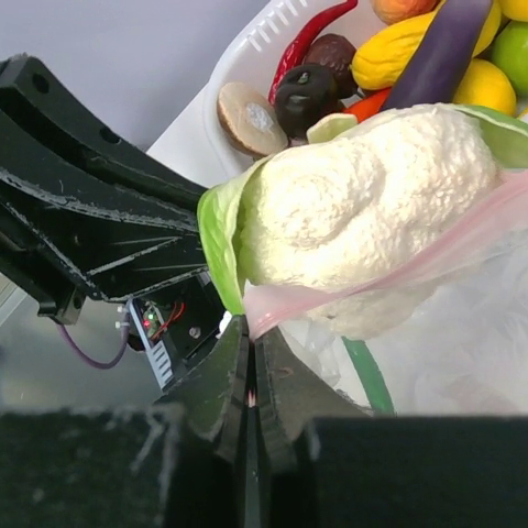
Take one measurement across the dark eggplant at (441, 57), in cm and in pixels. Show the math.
Physical size ≈ 3.9 cm
Endpoints: (420, 45), (464, 71)
Apparent size = √((464 - 420)² + (71 - 45)²) = 51 px
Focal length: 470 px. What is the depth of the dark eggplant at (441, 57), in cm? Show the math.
Depth = focal length × physical size / apparent size = 470 × 3.9 / 51 = 35.9 cm
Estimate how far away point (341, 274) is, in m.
0.159
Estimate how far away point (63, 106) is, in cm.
18.8
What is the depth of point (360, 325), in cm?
17.2
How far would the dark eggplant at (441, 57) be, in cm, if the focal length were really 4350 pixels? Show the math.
Depth = focal length × physical size / apparent size = 4350 × 3.9 / 51 = 332.6 cm
